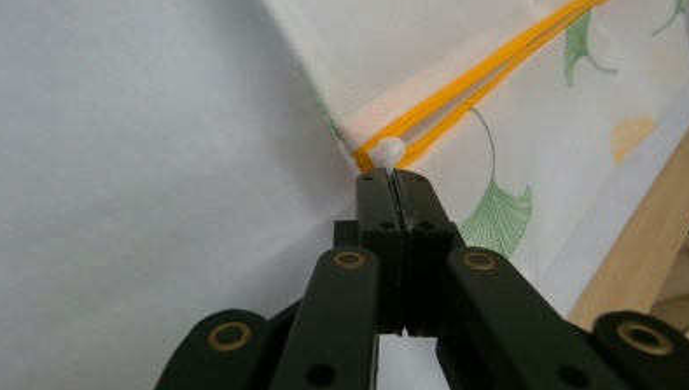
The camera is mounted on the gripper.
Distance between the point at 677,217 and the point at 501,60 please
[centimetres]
Just about 21.8 cm.
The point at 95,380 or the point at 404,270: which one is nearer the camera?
Closer: the point at 404,270
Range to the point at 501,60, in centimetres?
The point at 501,60 sits about 19.0 cm away.
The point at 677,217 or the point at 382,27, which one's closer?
The point at 382,27 is closer.
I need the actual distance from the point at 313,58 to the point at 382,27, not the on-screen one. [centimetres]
4.1 cm
